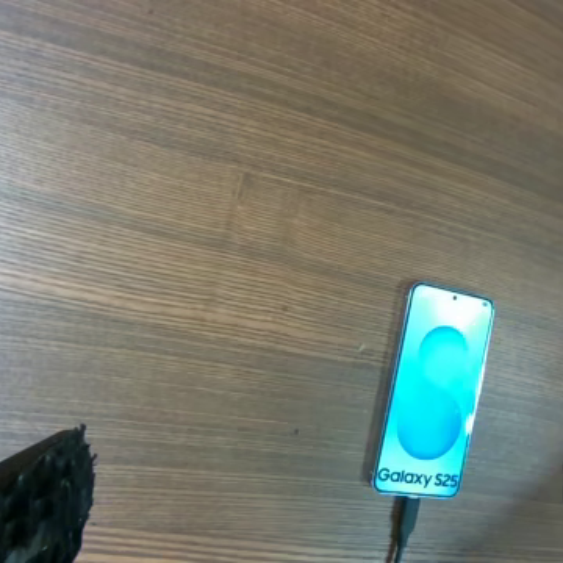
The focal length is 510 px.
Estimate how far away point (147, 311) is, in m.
0.296
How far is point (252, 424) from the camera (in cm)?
31.8
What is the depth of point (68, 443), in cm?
8.8
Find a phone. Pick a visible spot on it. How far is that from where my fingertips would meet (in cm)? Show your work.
Where the fingertips would meet: pixel (334, 462), depth ≈ 9.5 cm
Phone: pixel (451, 315), depth ≈ 36.0 cm
Ahead = object depth − fingertip depth = 36.0 − 9.5 = 26.5 cm
Right of the fingertips ≈ 8.0 cm
Down from the fingertips ≈ -1.1 cm
Total distance = √(ahead² + right² + down²) = √(26.5² + 8.0² + (-1.1)²) = 27.7 cm
